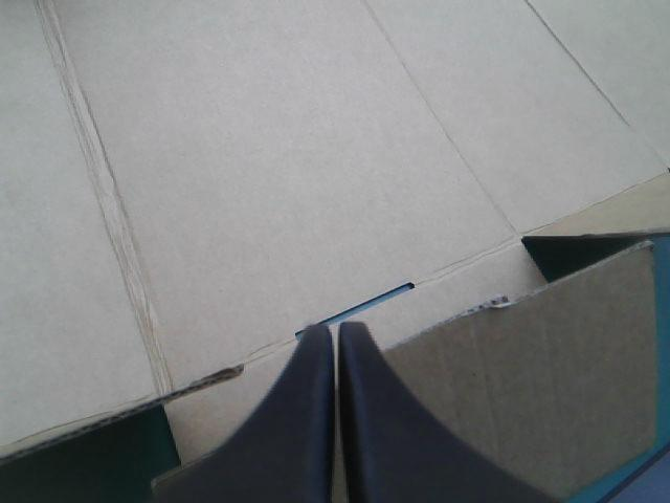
Question: The surface at (225,315) from the surface at (375,432), distance (inches)? Digits only.
Answer: 6.2

Question: Which of the two, the surface at (597,143) or the surface at (193,351), is further from the camera?
Answer: surface at (597,143)

Question: dist the surface at (414,73) to the surface at (309,386) (inches)? Digits only.
Answer: 9.2

Question: Work out how far the surface at (414,73) is from the camera's viewpoint. I need it in inches. Digits only.
Answer: 11.3

Question: Is it the case that the surface at (225,315) is closer to the camera than the surface at (375,432)?
Answer: No

Question: Between the surface at (349,235) and the surface at (309,386), which is at greater depth?
Answer: surface at (349,235)

Question: Tell me how far it is between the surface at (349,235) and the surface at (193,351). I need it in inches. Digits only.
Answer: 3.4

